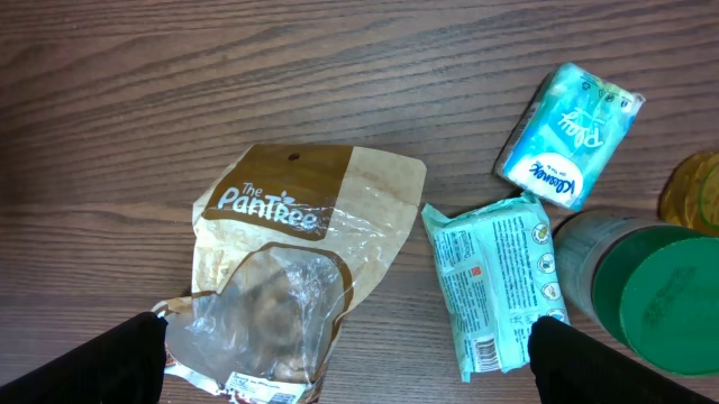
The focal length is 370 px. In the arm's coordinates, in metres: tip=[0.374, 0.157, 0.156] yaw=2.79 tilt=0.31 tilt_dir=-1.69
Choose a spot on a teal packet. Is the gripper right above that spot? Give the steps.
Teal packet: at (490, 242)
Where the gripper would land: (371, 237)
Offset right in the picture ≈ 0.072 m
Offset up in the picture ≈ -0.005 m
Picture right, in the arm's axes = (cos(yaw), sin(yaw)) = (cos(2.79), sin(2.79)) = (-0.939, 0.344)
Picture up, in the arm's axes = (-sin(yaw), cos(yaw)) = (-0.344, -0.939)
Move = offset right × picture right + offset up × picture up = 0.072 × (-0.939, 0.344) + (-0.005) × (-0.344, -0.939) = (-0.066, 0.029) m
New position = tip + move = (0.374, 0.157) + (-0.066, 0.029) = (0.308, 0.186) m
Length of the move = √((-0.066)² + 0.029²) = 0.072 m
Lined up (within 0.02 m)? 0.072 ≥ 0.02, so no
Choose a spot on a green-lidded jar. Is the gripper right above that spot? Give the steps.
Green-lidded jar: at (637, 265)
Where the gripper would land: (371, 237)
Offset right in the picture ≈ 0.122 m
Offset up in the picture ≈ -0.002 m
Picture right, in the arm's axes = (cos(yaw), sin(yaw)) = (cos(2.79), sin(2.79)) = (-0.939, 0.344)
Picture up, in the arm's axes = (-sin(yaw), cos(yaw)) = (-0.344, -0.939)
Move = offset right × picture right + offset up × picture up = 0.122 × (-0.939, 0.344) + (-0.002) × (-0.344, -0.939) = (-0.114, 0.044) m
New position = tip + move = (0.374, 0.157) + (-0.114, 0.044) = (0.260, 0.201) m
Length of the move = √((-0.114)² + 0.044²) = 0.122 m
Lined up (within 0.02 m)? 0.122 ≥ 0.02, so no
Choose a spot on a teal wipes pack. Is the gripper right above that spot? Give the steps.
Teal wipes pack: at (578, 119)
Where the gripper would land: (371, 237)
Offset right in the picture ≈ 0.118 m
Offset up in the picture ≈ 0.068 m
Picture right, in the arm's axes = (cos(yaw), sin(yaw)) = (cos(2.79), sin(2.79)) = (-0.939, 0.344)
Picture up, in the arm's axes = (-sin(yaw), cos(yaw)) = (-0.344, -0.939)
Move = offset right × picture right + offset up × picture up = 0.118 × (-0.939, 0.344) + 0.068 × (-0.344, -0.939) = (-0.134, -0.023) m
New position = tip + move = (0.374, 0.157) + (-0.134, -0.023) = (0.240, 0.134) m
Length of the move = √((-0.134)² + (-0.023)²) = 0.136 m
Lined up (within 0.02 m)? 0.136 ≥ 0.02, so no
